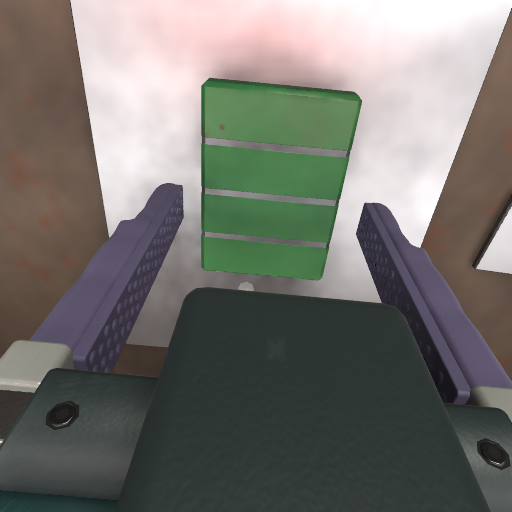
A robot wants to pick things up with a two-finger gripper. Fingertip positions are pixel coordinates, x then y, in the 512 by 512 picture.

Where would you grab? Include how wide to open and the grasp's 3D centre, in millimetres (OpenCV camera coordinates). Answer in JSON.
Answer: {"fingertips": [[189, 172], [351, 187]], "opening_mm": 90, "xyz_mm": [8, -42, 202]}

